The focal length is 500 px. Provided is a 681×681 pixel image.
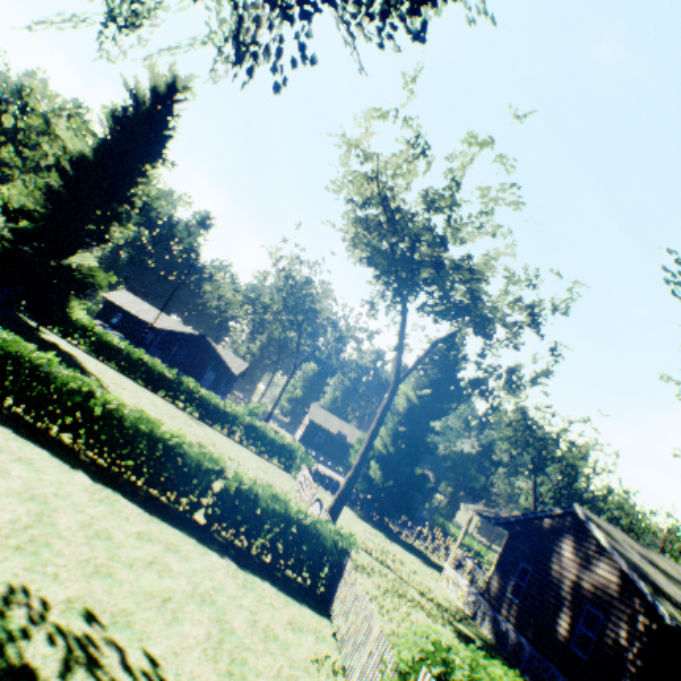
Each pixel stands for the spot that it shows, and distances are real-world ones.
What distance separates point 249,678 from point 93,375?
2470cm

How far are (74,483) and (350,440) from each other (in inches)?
2452

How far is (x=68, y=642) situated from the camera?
6.95 metres

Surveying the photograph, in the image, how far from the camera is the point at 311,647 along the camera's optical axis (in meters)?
11.4

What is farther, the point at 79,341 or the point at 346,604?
the point at 79,341

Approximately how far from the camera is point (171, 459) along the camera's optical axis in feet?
47.9

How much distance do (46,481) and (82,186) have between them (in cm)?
2533

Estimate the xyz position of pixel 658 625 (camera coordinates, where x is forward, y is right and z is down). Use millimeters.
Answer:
(16258, 9674, 8618)

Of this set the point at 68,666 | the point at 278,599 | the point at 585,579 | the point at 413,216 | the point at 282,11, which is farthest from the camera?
the point at 413,216

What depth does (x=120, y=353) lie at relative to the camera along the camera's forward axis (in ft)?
128

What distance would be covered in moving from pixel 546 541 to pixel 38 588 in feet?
69.8

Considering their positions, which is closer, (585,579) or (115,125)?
(585,579)

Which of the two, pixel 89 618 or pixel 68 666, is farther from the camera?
pixel 89 618

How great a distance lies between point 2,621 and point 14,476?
16.2 feet

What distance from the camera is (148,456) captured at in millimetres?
14495

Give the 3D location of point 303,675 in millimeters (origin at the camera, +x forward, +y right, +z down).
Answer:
(9969, -723, 6293)

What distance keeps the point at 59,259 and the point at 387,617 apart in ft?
98.3

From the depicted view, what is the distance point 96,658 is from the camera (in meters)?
7.00

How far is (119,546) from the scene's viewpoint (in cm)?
1052

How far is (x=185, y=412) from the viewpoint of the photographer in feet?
125

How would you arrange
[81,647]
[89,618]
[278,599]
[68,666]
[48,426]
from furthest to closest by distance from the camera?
[48,426]
[278,599]
[89,618]
[81,647]
[68,666]

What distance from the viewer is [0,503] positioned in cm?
932

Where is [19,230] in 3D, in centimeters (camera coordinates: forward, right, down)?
(2894, -1896, -654)
